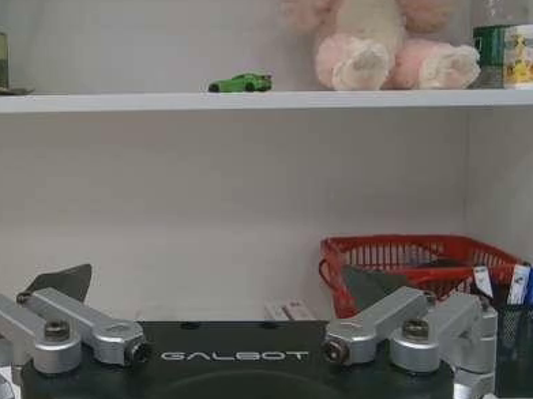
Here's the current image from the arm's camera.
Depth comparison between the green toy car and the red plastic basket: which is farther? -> the red plastic basket
